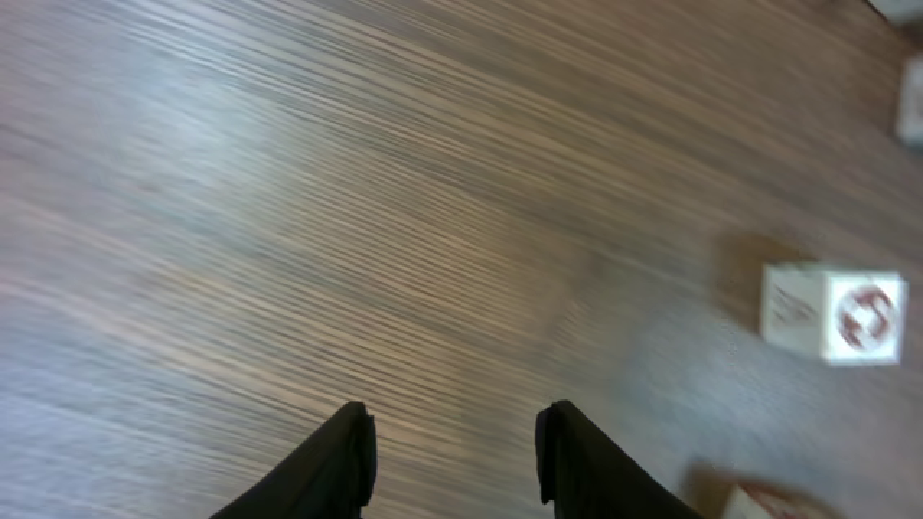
The white cube near (831, 317) - right of the hand or not? (yes/no)
Answer:
yes
how far ahead along the gripper direction is the white cube near (831, 317)
Tell me briefly.
Answer:
About 0.064 meters.
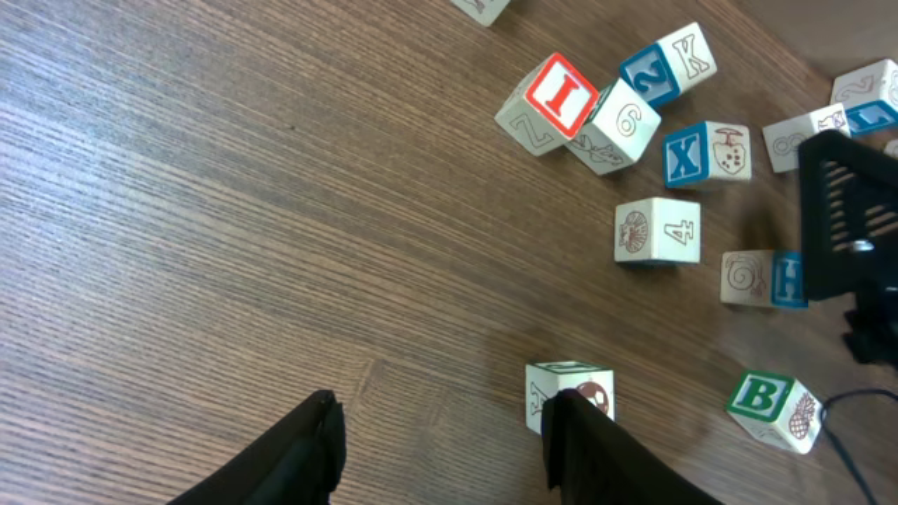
The blue-marked cube near (671, 65) - right of the hand or not? (yes/no)
Answer:
yes
how far ahead along the gripper direction is the white cube near (655, 222)
Tell me briefly.
Answer:
About 0.131 meters.
